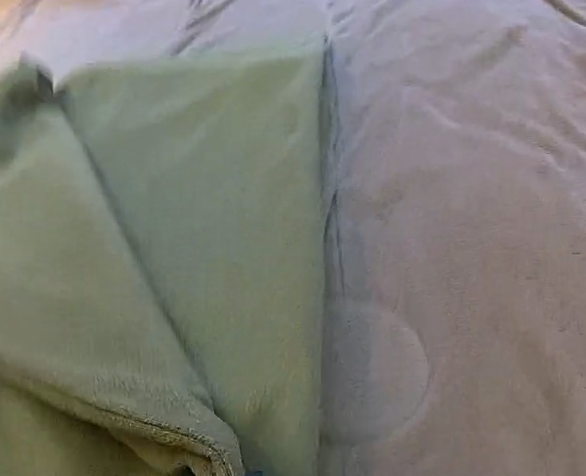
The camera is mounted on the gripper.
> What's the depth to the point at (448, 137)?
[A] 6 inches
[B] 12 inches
B
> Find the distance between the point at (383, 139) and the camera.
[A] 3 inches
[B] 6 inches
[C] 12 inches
C
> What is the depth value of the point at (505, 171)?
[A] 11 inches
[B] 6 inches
A
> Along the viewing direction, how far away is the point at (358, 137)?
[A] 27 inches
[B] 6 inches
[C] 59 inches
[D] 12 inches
D
